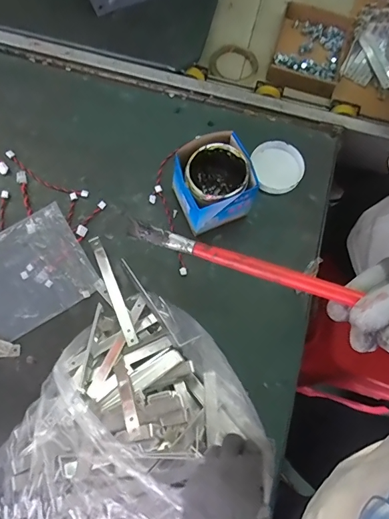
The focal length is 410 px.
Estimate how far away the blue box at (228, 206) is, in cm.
59.3
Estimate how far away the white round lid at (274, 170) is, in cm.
65.6
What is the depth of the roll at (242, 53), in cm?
80.8
